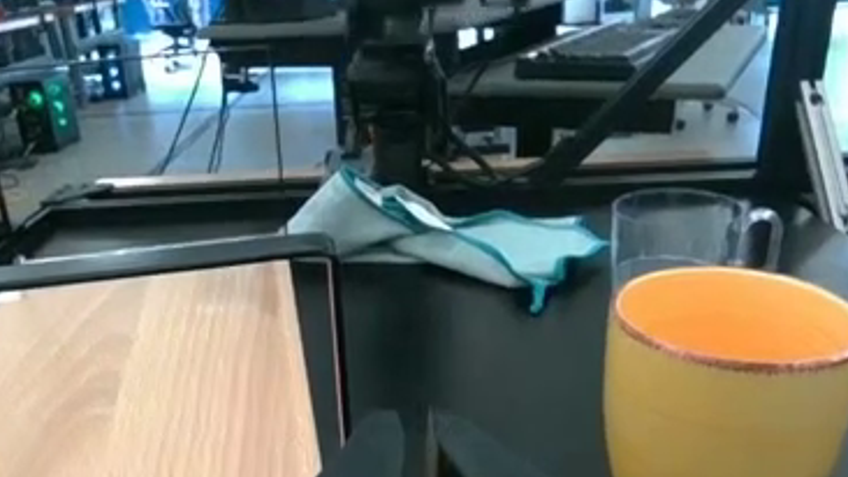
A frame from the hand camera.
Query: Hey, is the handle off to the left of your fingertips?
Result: No
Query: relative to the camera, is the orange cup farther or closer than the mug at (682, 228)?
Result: Closer
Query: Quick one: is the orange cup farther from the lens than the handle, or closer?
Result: Closer
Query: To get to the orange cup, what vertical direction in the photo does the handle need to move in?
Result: Down
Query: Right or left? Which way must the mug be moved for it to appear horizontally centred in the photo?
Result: Left
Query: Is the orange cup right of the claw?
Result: Yes
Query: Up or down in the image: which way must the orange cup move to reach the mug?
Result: Up
